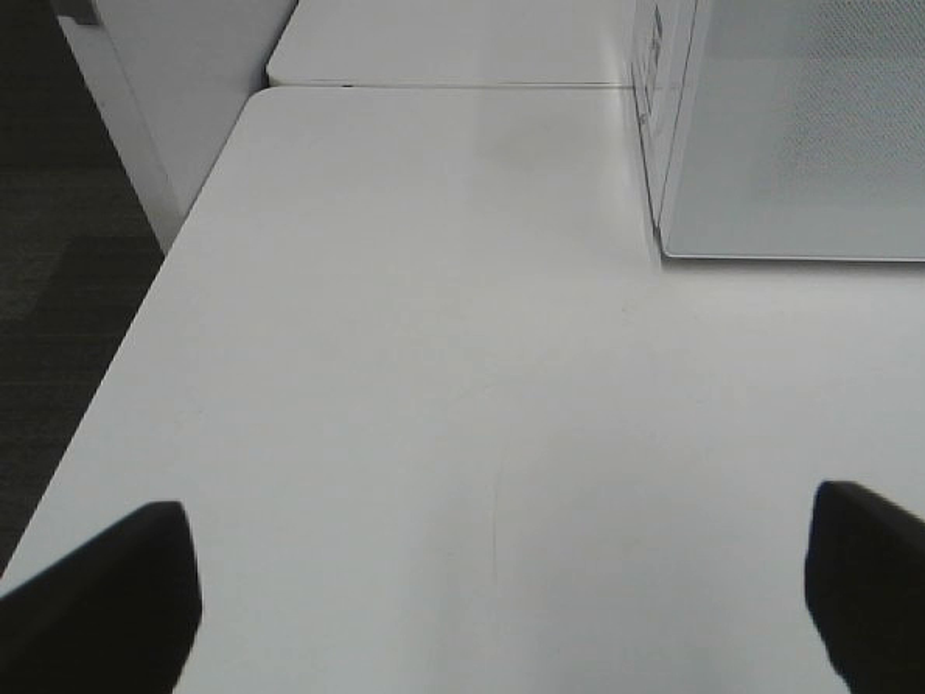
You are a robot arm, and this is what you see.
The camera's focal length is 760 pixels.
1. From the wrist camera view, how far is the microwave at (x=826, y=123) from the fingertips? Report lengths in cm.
About 40.7 cm from the microwave at (x=826, y=123).
